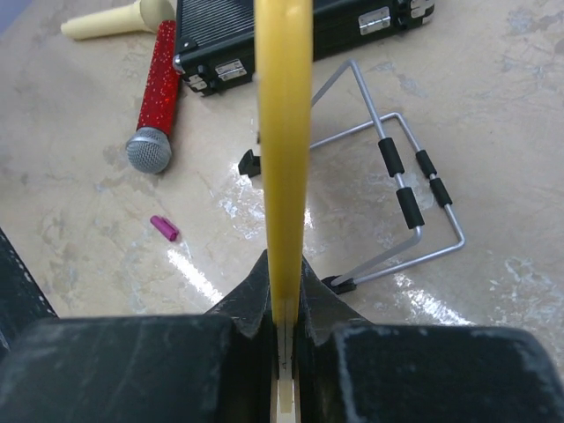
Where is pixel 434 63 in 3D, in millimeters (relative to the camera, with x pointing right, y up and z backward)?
(152, 160, -360)

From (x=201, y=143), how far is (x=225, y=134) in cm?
3.3

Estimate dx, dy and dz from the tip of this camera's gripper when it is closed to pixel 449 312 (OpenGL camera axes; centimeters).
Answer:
(13.0, -5.9, -12.7)

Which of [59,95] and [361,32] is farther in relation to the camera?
[59,95]

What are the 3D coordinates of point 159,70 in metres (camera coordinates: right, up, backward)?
(-0.167, 0.188, -0.444)

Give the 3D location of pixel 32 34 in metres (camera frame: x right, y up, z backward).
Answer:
(-0.503, 0.356, -0.671)

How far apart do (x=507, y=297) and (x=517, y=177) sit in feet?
0.342

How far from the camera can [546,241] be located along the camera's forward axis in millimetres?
272

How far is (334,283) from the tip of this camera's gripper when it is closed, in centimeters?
15.3

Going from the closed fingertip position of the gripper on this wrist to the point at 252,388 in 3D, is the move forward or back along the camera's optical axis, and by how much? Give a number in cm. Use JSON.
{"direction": "back", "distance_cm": 9.1}

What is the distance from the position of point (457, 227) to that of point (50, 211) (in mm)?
506

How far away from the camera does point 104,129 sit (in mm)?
498

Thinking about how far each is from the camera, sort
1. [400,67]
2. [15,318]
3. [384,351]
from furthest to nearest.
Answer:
[15,318]
[400,67]
[384,351]

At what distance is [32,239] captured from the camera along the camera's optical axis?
1.532 ft

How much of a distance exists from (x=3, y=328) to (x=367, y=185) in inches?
18.17

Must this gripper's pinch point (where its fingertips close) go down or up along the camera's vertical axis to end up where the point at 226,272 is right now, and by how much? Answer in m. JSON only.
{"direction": "down", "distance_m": 0.039}

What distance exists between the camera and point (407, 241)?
0.278 meters

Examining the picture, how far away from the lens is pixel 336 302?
88 millimetres

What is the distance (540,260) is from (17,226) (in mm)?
622

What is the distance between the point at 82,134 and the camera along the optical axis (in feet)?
1.674

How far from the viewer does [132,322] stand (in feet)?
0.111

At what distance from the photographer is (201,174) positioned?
409 mm

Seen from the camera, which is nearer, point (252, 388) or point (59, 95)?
point (252, 388)

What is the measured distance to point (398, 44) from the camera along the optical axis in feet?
1.256

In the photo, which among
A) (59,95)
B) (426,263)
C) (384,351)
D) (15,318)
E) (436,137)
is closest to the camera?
(384,351)

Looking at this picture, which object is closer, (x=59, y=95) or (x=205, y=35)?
(x=205, y=35)

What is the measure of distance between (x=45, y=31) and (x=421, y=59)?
2.305 ft
